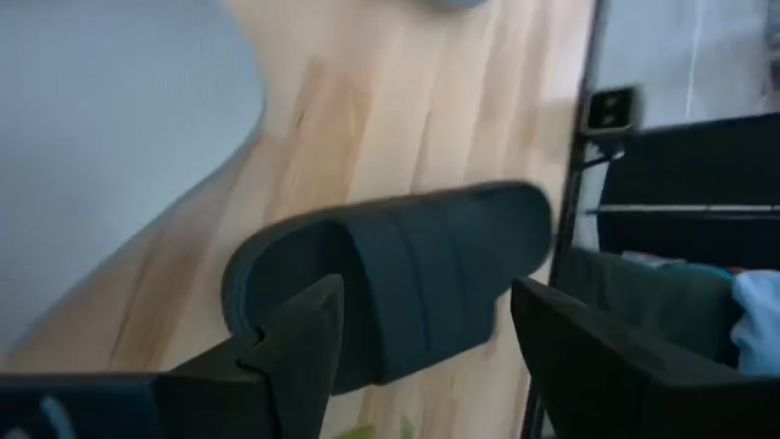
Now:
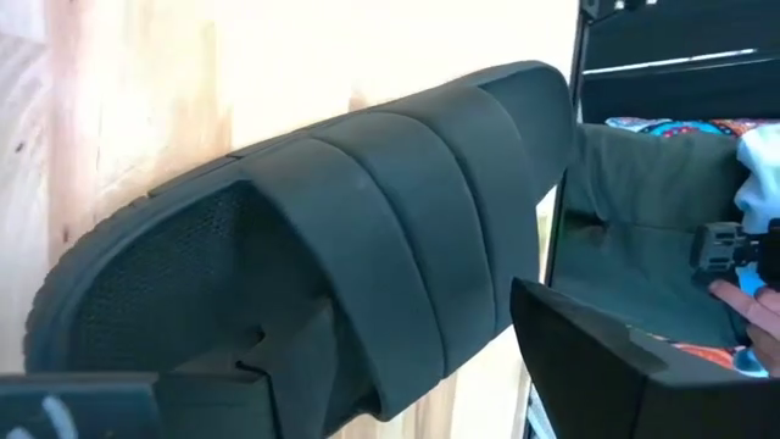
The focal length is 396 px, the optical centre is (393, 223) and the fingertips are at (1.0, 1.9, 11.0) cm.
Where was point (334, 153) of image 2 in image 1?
[382, 214]
